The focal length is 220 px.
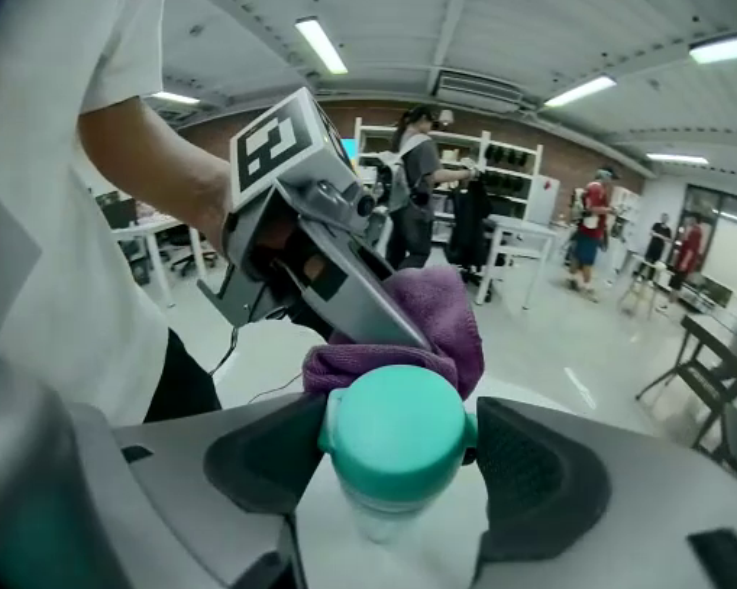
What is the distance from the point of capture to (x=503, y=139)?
2.996 m

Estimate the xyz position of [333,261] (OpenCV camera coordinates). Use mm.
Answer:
(-18, -17, 111)

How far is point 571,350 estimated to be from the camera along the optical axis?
4.030ft

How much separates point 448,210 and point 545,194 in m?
1.834

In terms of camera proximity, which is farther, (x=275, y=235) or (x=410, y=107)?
(x=410, y=107)

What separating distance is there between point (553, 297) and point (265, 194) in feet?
9.312

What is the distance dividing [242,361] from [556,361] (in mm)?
2111

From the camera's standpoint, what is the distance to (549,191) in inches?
112.25

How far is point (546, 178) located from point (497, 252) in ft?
9.149

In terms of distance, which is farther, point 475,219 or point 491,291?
point 491,291

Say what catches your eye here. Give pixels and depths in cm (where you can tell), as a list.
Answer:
- cloth (427, 311): 13.1 cm
- teal cap (394, 427)

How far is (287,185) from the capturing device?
10.9 cm

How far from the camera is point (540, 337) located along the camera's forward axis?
1402 mm

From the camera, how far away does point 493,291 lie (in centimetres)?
210.5

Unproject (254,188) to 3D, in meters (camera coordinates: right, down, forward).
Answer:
(-0.063, -0.056, 0.107)

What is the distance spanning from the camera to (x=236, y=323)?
0.149 metres

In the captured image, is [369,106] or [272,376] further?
[369,106]

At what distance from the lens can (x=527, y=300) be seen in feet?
5.695
